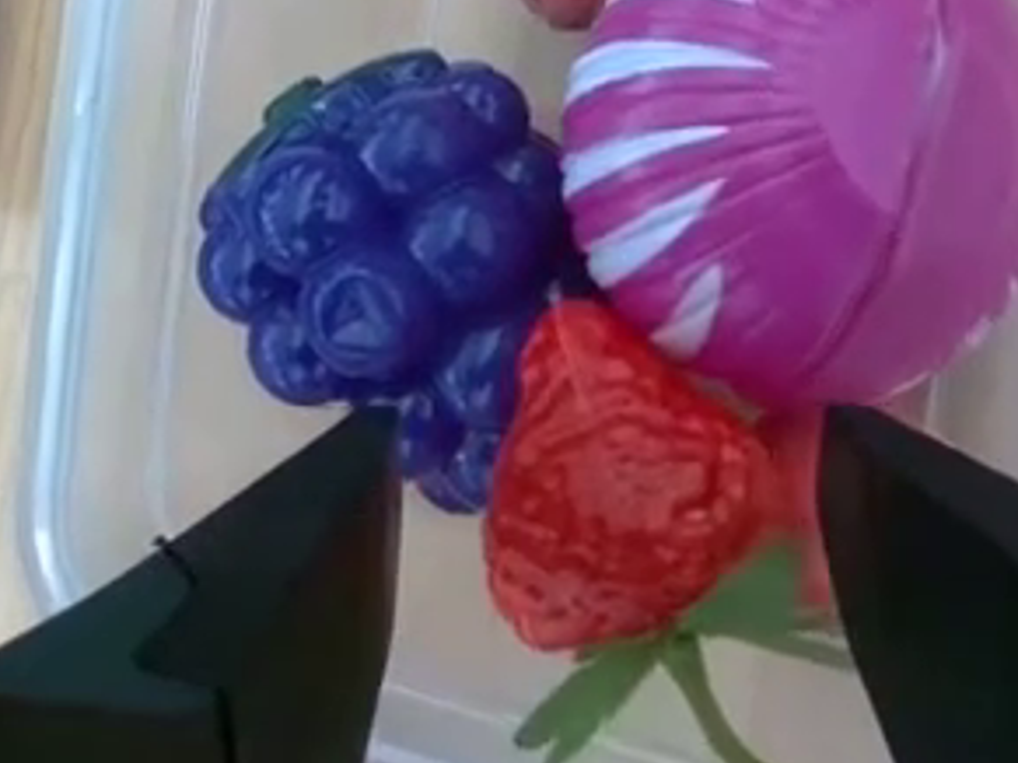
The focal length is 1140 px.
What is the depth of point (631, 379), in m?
0.108
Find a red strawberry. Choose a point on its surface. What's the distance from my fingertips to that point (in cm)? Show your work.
Where the fingertips would meet: pixel (610, 451), depth ≈ 10.9 cm
Red strawberry: pixel (638, 467), depth ≈ 10.5 cm
Forward = object depth - fingertip depth = 10.5 - 10.9 = -0.4 cm
Right of the fingertips ≈ 0.2 cm
Down from the fingertips ≈ 0.1 cm
Total distance = √(forward² + right² + down²) = √((-0.4)² + 0.2² + 0.1²) = 0.5 cm
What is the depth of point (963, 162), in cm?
10.3
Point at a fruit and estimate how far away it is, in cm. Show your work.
Location: (379, 215)
Edges: (325, 402), (443, 62)
Apparent size = √((443 - 325)² + (402 - 62)²) = 360 px
True size ≈ 4.1 cm
Distance = focal length · true size / apparent size = 1140 · 4.1 / 360 = 13.0 cm
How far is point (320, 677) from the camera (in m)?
0.076
